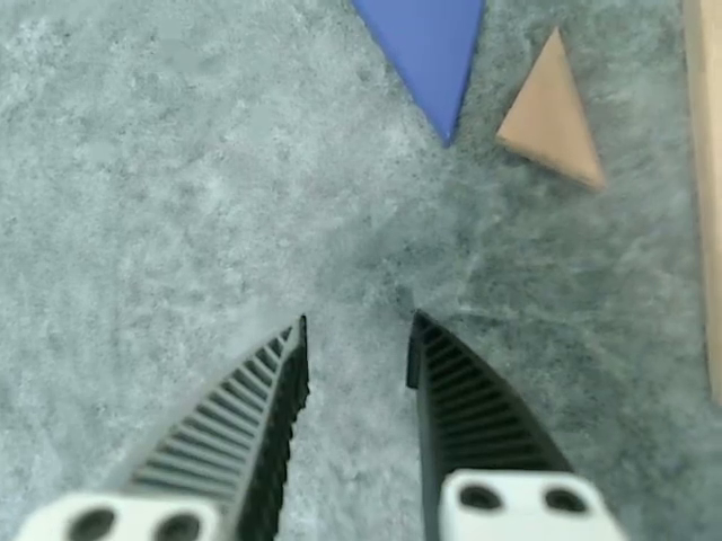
What is the distance between point (87, 53) and point (376, 150), measured point to point, in inches? A rough figure will do. Spell it out.
Answer:
four inches
What is the distance between point (489, 136) and point (252, 136), measured point to point, in inches? A rough figure will do. Spell it out.
Answer:
three inches
What is the distance between point (487, 296) and point (38, 363), measured point to point, in inches? A rough figure will do. Spell it out.
Answer:
six inches
For this image, determine the depth of point (643, 188). Give it in inches. A rough figure will do. Spell it out.
Answer:
six inches
Checking: how far is point (38, 363) from my camera right now, in inches? A rough figure will do. Spell it out.
Answer:
six inches
What's the depth of point (376, 150) in this frame, in inches? A rough figure will do. Spell it out.
Answer:
six inches
